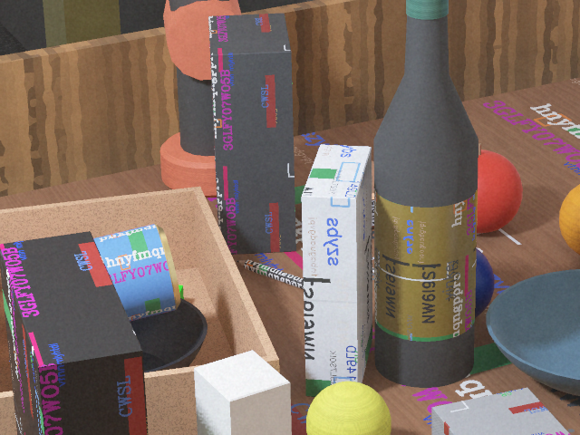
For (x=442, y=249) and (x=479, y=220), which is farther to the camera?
(x=479, y=220)

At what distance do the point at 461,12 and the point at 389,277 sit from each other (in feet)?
2.09

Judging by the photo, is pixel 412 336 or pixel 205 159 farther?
pixel 205 159

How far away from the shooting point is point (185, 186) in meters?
1.70

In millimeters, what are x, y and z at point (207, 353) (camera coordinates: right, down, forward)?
(-64, 106, 1439)

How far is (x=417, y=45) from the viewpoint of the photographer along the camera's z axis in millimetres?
1300

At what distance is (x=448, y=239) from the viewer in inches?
52.76

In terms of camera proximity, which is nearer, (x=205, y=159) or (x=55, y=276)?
(x=55, y=276)

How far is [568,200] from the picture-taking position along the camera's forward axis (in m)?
1.56

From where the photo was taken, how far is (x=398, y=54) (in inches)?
75.67

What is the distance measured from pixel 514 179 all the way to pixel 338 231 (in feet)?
1.06

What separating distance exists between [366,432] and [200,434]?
21.6cm

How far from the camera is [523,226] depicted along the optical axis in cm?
163.7

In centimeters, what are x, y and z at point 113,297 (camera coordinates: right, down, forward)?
(-10.2, 4.7, 107.4)

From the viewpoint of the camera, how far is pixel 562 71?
202.2 cm

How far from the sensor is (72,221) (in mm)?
1528

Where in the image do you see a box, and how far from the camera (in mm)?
(337, 266), 1332 mm

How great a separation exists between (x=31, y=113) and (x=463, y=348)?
1.869ft
